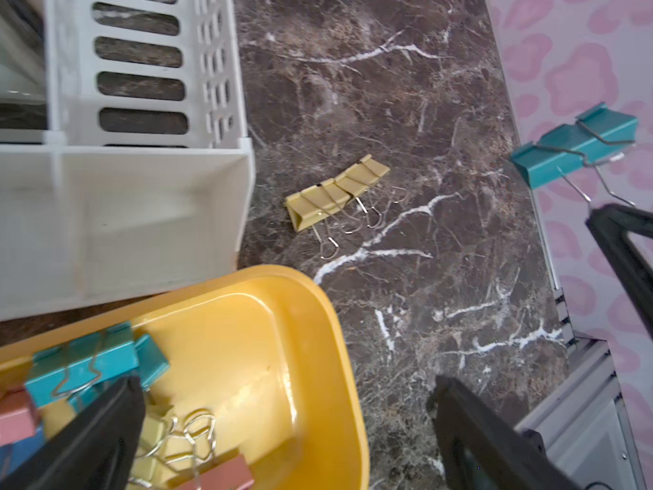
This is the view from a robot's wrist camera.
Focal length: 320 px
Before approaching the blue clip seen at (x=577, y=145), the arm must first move 15 cm to the right and 4 cm up.
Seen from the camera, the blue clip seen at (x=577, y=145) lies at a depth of 17 cm.
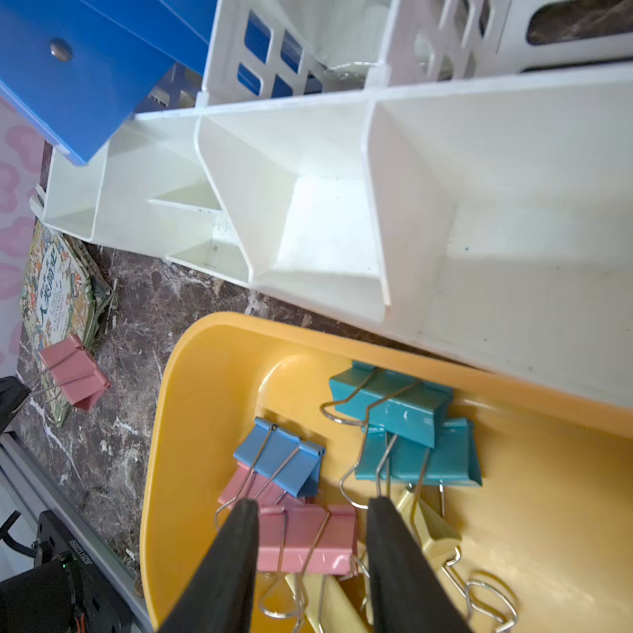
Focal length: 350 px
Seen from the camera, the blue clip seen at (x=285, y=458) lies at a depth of 20 cm.
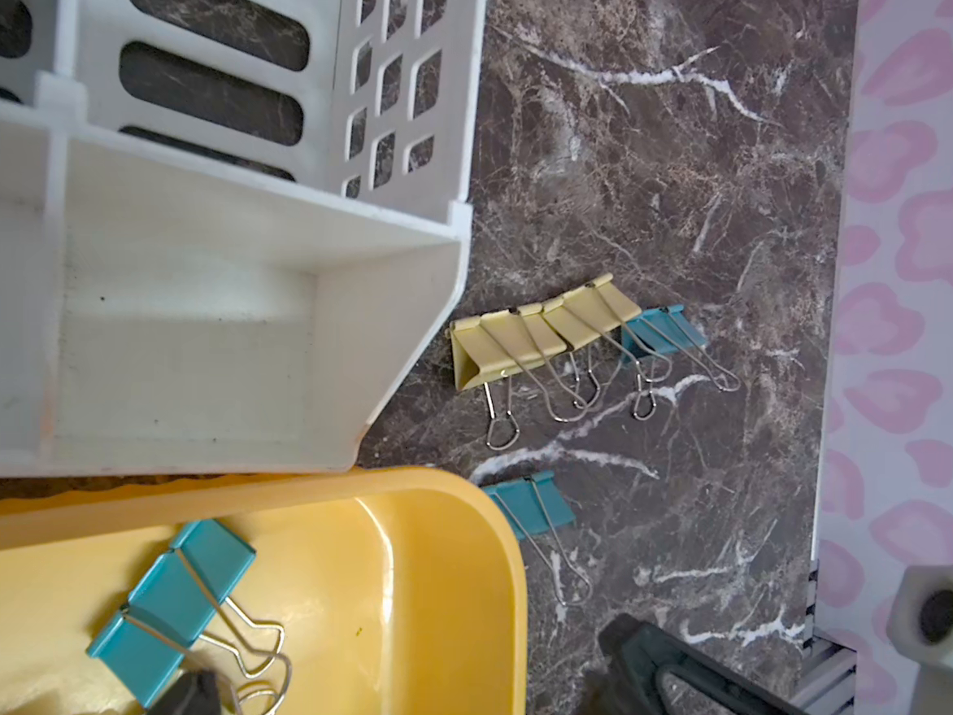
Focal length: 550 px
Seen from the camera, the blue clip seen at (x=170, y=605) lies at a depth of 17 cm.
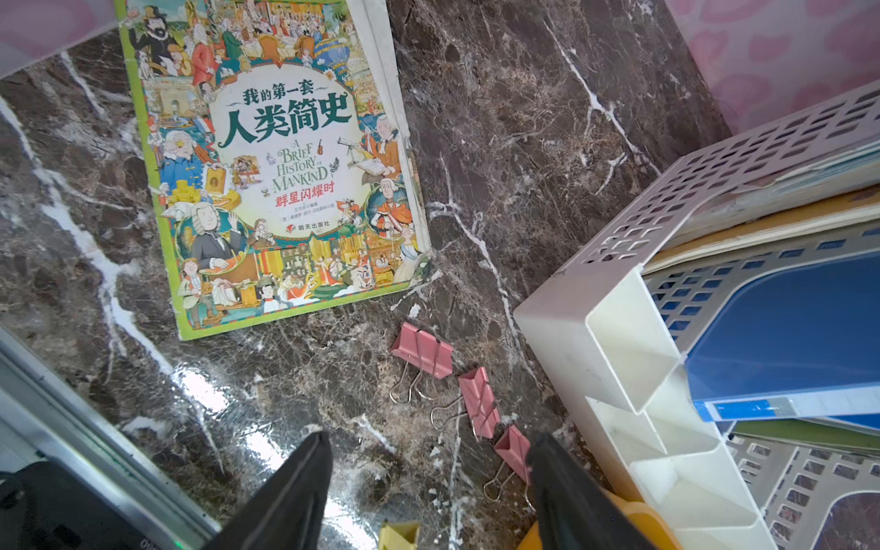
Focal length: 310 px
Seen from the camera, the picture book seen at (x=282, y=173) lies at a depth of 24 cm.
